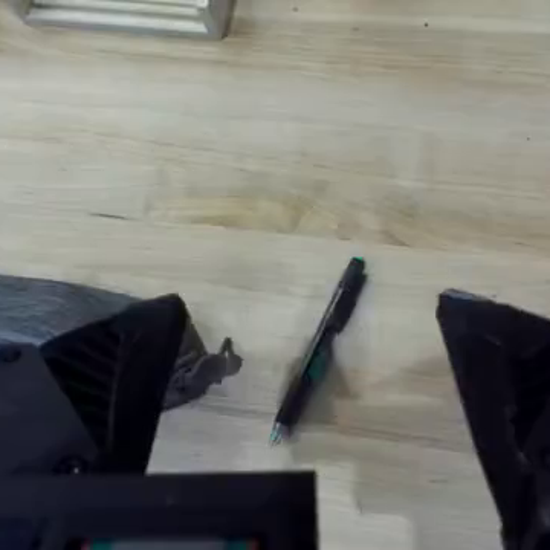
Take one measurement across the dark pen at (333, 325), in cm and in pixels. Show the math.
Real size ~ 14.0 cm
Endpoints: (276, 444), (364, 262)
Apparent size = sqrt((364 - 276)**2 + (444 - 262)**2) = 202 px
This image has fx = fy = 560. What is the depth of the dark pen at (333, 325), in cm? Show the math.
Distance = focal length * real size / apparent size = 560 * 14.0 / 202 = 38.8 cm
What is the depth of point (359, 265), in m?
0.40
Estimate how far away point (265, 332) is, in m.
0.41
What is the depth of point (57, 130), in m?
0.46
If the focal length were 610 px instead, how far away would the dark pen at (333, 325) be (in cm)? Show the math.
Distance = focal length * real size / apparent size = 610 * 14.0 / 202 = 42.3 cm
